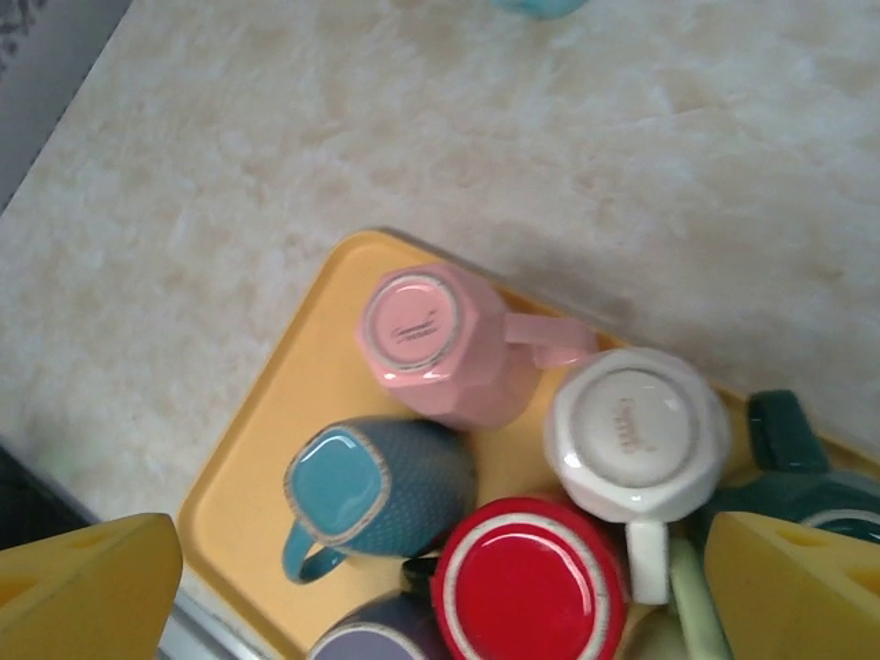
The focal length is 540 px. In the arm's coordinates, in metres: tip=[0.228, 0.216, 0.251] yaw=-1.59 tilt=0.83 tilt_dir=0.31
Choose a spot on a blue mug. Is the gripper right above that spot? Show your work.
Blue mug: at (395, 626)
Spot straight below the gripper: (560, 524)
Error right in the picture ≈ -0.076 m
Error up in the picture ≈ -0.043 m
Picture right, in the arm's axes = (cos(yaw), sin(yaw)) = (cos(-1.59), sin(-1.59)) = (-0.019, -1.000)
Picture up, in the arm's axes = (-sin(yaw), cos(yaw)) = (1.000, -0.019)
Move = error right × picture right + error up × picture up = -0.076 × (-0.019, -1.000) + (-0.043) × (1.000, -0.019) = (-0.042, 0.077) m
New position = tip + move = (0.228, 0.216) + (-0.042, 0.077) = (0.186, 0.293) m
Length of the move = √((-0.042)² + 0.077²) = 0.088 m
Lined up (within 0.02 m)? 0.088 ≥ 0.02, so no
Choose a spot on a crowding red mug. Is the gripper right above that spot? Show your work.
Crowding red mug: at (527, 583)
Spot straight below the gripper: (560, 524)
Error right in the picture ≈ -0.016 m
Error up in the picture ≈ -0.024 m
Picture right, in the arm's axes = (cos(yaw), sin(yaw)) = (cos(-1.59), sin(-1.59)) = (-0.019, -1.000)
Picture up, in the arm's axes = (-sin(yaw), cos(yaw)) = (1.000, -0.019)
Move = error right × picture right + error up × picture up = -0.016 × (-0.019, -1.000) + (-0.024) × (1.000, -0.019) = (-0.024, 0.016) m
New position = tip + move = (0.228, 0.216) + (-0.024, 0.016) = (0.204, 0.232) m
Length of the move = √((-0.024)² + 0.016²) = 0.029 m
Lined up (within 0.02 m)? 0.029 ≥ 0.02, so no
